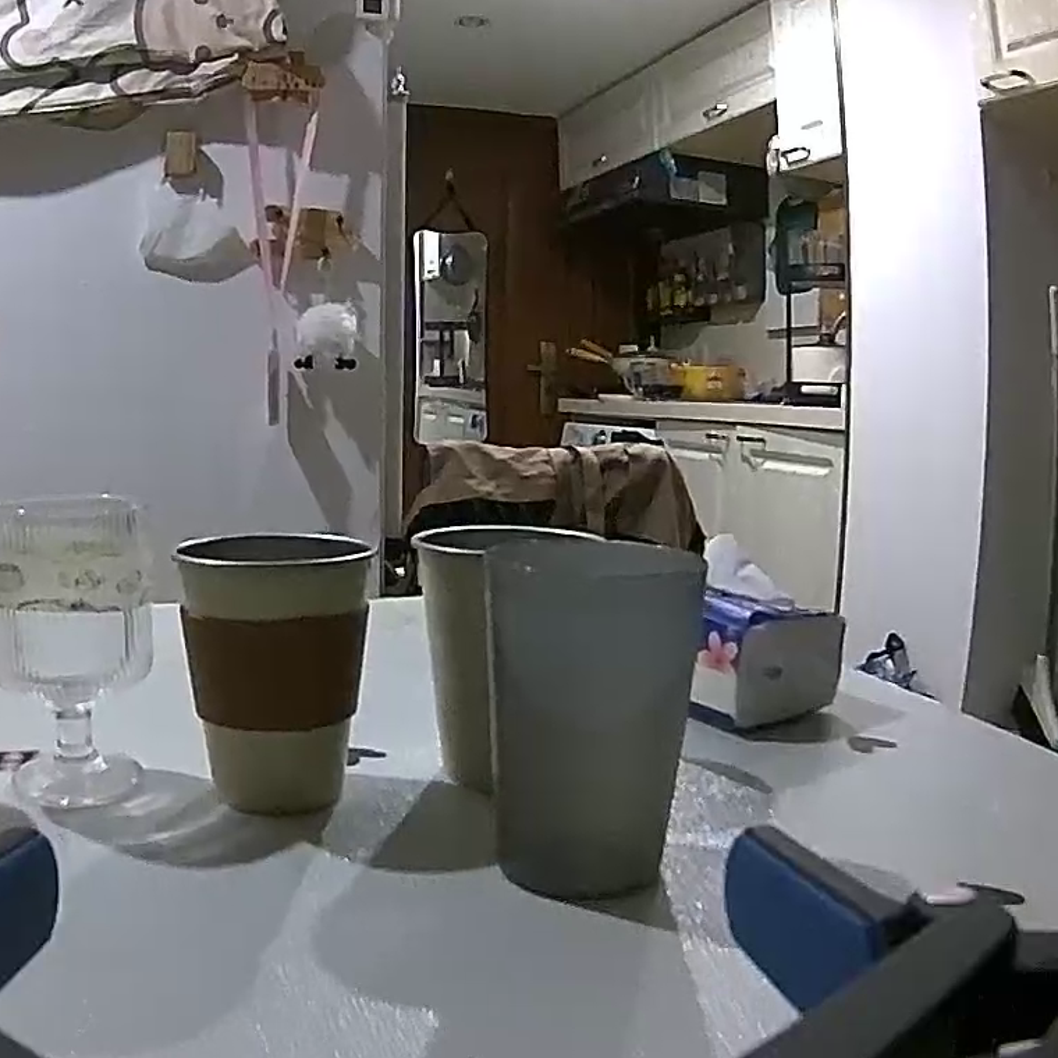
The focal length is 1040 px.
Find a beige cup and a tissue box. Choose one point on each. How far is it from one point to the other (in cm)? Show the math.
Beige cup: pixel (273, 609), depth ~ 37.2 cm
Tissue box: pixel (767, 666), depth ~ 48.3 cm
Gap across the image ~ 22.7 cm
Depth gap = 48.3 - 37.2 = 11.1 cm
Distance = sqrt(gap across the image**2 + depth gap**2) = sqrt(22.7**2 + 11.1**2) = 25.3 cm
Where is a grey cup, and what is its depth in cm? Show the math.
Pixel: (597, 634)
Edges: (493, 718), (687, 718)
Apparent size = 687 - 493 = 194 px
True size ~ 6.2 cm
Depth = focal length * true size / apparent size = 1040 * 6.2 / 194 = 33.2 cm
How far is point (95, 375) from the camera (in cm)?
128.9
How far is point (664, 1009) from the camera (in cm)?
25.7
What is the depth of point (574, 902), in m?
0.322
